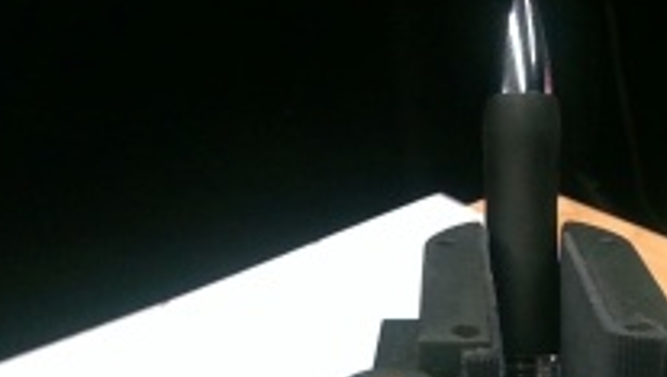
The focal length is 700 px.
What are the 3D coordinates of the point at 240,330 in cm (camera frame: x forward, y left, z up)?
(48.1, 6.1, -9.6)

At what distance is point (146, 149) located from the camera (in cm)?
94.9

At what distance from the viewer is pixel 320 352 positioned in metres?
0.44

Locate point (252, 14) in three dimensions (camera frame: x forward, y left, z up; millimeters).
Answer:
(996, 104, 234)

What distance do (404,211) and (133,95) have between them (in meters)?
0.46

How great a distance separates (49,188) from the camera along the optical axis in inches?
35.39

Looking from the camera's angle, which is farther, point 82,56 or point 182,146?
point 182,146

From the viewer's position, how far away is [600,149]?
1.45m

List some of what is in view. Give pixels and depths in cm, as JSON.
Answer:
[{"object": "black pen", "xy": [523, 214], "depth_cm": 9.7}]

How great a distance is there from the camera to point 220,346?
1.528 feet

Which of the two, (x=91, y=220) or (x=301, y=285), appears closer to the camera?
(x=301, y=285)

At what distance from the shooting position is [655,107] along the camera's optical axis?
1496 mm

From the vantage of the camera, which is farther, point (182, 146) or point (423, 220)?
point (182, 146)

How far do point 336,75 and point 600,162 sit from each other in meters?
0.69

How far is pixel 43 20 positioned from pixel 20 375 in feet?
1.68

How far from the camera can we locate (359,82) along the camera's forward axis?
3.638ft

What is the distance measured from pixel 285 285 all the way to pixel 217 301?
4.9 cm

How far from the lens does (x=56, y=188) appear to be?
2.958ft
